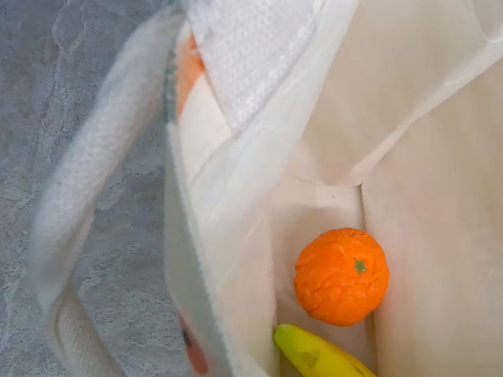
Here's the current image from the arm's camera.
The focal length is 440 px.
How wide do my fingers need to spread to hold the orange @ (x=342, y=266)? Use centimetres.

Around 7.0 cm across.

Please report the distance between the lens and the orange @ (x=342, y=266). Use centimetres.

That's 31.8 cm.

